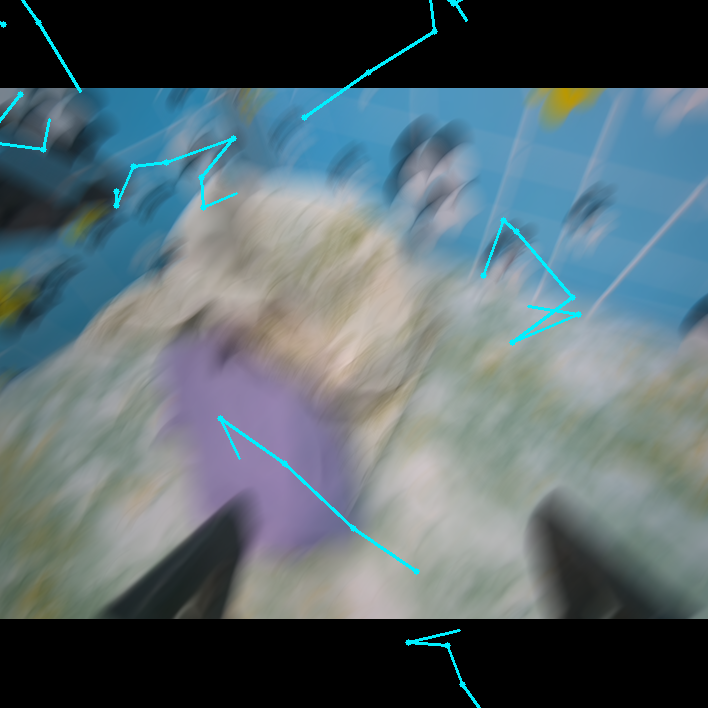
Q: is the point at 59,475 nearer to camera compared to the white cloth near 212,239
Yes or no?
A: no
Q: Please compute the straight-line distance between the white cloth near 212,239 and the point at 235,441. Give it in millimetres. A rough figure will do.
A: approx. 221 millimetres
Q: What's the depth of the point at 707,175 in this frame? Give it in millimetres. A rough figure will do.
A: approx. 276 millimetres
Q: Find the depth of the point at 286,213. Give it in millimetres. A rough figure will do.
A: approx. 330 millimetres
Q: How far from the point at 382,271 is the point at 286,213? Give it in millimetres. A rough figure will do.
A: approx. 121 millimetres
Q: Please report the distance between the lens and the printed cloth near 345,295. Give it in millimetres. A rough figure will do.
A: approx. 351 millimetres
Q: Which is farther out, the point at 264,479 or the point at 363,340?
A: the point at 363,340
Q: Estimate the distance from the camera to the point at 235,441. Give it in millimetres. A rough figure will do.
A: approx. 301 millimetres
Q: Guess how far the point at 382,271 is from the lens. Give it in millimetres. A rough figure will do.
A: approx. 350 millimetres
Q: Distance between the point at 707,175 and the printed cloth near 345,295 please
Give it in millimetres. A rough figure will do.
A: approx. 419 millimetres
